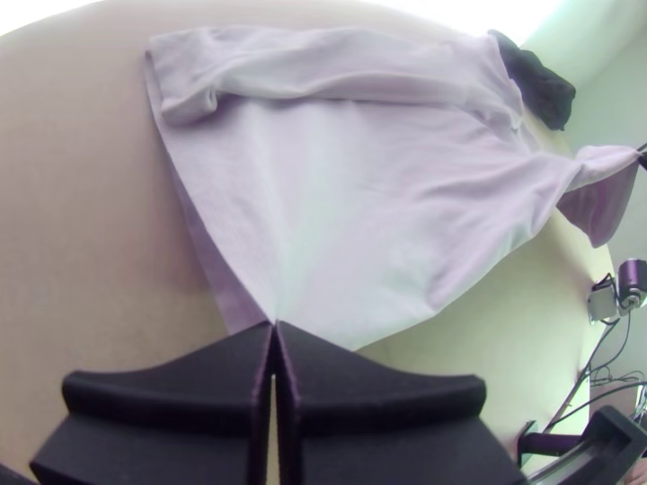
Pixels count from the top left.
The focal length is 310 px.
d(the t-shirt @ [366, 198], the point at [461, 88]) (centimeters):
26.6
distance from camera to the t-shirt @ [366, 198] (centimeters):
26.3
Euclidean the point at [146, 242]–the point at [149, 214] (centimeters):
2.2
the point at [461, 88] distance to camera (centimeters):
37.1
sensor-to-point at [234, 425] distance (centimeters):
3.6
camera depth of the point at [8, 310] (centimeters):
13.6
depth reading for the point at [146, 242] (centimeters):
19.6
